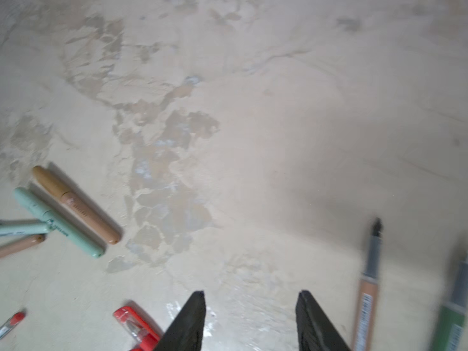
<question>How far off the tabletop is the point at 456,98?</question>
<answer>0.0 cm</answer>
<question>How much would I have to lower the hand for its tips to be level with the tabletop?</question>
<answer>8.5 cm</answer>
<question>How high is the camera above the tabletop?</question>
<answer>18.5 cm</answer>
